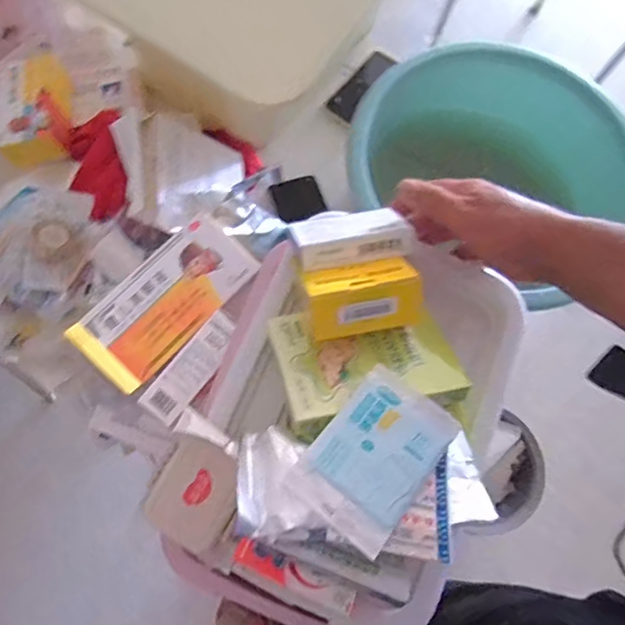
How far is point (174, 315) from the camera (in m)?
0.580
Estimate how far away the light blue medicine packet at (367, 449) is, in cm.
39.5
